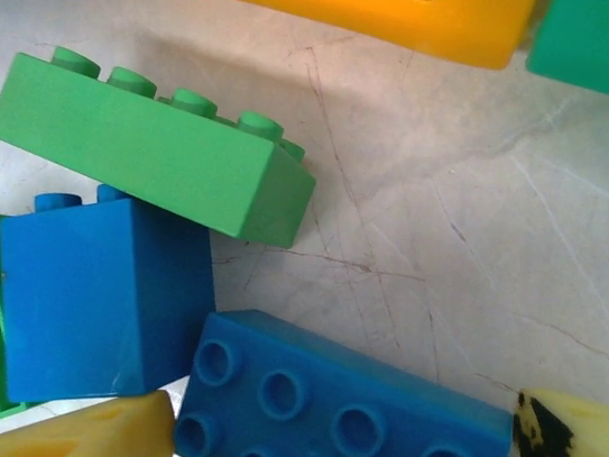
Is the long green lego at [151, 144] or the long blue lego at [342, 419] located farther from the gripper's fingertips?
A) the long green lego B) the long blue lego
A) the long green lego

For the blue cube at [95, 301] to reach the long blue lego at [342, 419], which vertical direction in the image does it need to move?
A) down B) up
A) down

Which lateral direction decreases the gripper's distance from the blue cube at [95, 301]?
A) left B) right
A) left

